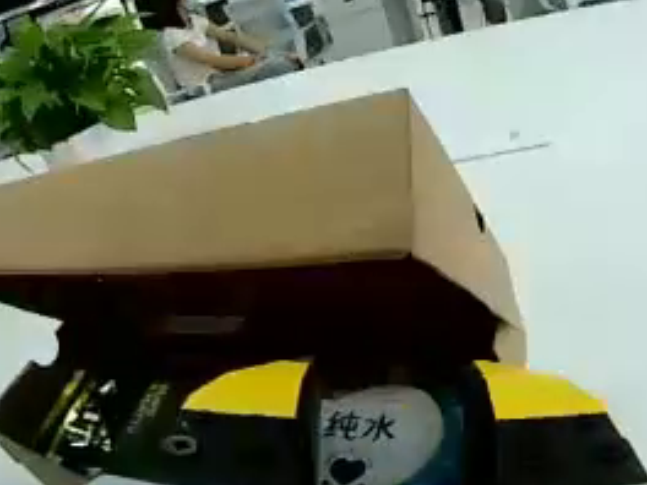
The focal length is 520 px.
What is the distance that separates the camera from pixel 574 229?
37.4 centimetres

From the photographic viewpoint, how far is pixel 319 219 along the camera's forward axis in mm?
118

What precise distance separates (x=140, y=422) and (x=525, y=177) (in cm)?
38.9

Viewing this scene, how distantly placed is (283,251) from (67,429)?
25.6 centimetres

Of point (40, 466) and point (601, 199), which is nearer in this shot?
point (40, 466)

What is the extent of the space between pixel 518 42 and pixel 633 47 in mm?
250

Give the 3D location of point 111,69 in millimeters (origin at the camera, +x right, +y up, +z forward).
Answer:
(-345, 259, 742)

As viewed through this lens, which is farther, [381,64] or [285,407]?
[381,64]

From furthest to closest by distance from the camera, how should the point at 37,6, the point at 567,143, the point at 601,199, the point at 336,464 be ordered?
the point at 37,6, the point at 567,143, the point at 601,199, the point at 336,464

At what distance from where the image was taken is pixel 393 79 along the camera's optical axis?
0.892 meters

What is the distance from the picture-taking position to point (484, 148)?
21.38 inches

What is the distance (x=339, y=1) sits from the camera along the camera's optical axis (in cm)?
315.5

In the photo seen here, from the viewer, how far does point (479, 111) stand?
24.96 inches

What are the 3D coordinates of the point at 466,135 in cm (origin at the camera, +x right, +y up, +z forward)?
(17.0, 12.4, 58.6)

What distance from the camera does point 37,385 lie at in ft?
1.001

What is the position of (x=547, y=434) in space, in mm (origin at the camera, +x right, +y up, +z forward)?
(37, -35, 80)

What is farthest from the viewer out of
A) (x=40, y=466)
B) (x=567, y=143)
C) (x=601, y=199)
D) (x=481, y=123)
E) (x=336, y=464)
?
(x=481, y=123)

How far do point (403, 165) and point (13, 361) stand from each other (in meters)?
0.526

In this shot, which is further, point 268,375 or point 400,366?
point 400,366

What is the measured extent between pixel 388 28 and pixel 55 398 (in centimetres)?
330.1

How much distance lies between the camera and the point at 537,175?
18.04 inches

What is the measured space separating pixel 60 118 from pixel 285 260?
0.745 meters

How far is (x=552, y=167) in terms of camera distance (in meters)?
0.461
